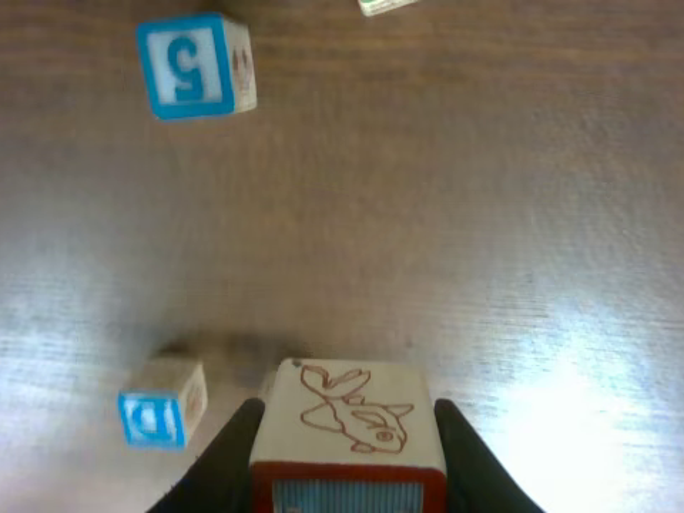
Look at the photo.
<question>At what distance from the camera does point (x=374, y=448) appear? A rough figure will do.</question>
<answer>approx. 0.07 meters</answer>
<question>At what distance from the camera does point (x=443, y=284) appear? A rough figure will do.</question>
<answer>approx. 0.21 meters</answer>
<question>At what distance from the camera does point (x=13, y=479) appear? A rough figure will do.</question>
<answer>approx. 0.28 meters</answer>
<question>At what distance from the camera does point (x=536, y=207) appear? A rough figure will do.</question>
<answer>approx. 0.19 meters</answer>
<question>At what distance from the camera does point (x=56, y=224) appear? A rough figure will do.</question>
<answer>approx. 0.21 meters</answer>
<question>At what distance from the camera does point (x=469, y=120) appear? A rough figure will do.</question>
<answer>approx. 0.18 meters</answer>
